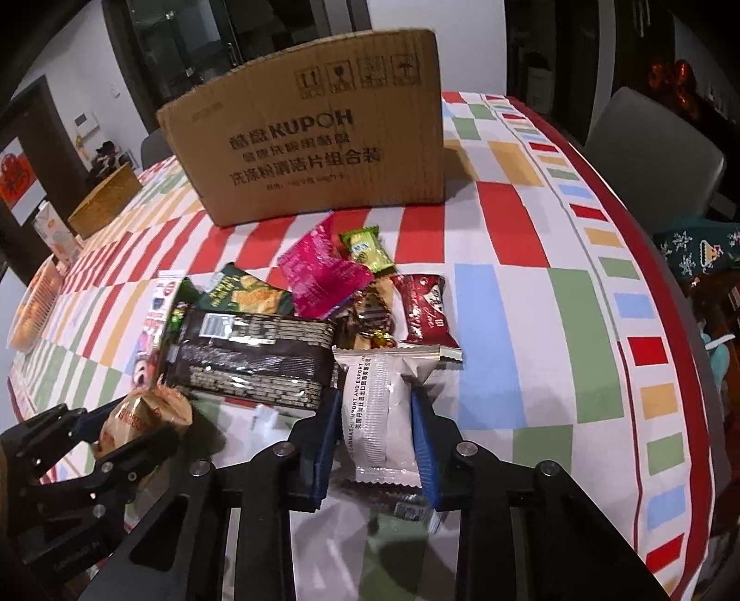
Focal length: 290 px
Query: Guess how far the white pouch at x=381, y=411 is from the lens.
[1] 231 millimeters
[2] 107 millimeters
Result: [2]
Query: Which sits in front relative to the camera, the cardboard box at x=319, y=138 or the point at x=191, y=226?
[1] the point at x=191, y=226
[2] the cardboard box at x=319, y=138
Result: [2]
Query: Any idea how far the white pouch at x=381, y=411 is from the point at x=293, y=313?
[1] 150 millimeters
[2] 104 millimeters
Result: [2]
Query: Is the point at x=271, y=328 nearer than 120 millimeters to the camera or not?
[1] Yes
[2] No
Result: [2]
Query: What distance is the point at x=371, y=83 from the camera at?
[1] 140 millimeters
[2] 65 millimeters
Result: [1]
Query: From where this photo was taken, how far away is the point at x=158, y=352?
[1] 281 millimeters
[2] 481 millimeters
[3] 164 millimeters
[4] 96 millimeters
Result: [3]
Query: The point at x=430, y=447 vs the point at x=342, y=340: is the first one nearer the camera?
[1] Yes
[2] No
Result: [1]
